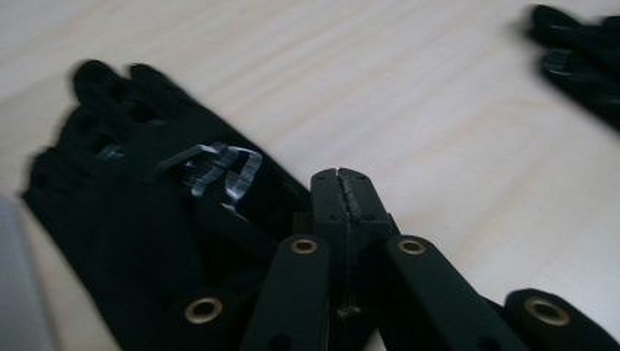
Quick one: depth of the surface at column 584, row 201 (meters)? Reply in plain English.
The camera is separated from the surface at column 584, row 201 by 0.147 meters.
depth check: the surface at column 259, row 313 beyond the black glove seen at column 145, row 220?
no
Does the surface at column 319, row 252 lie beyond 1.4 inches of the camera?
yes
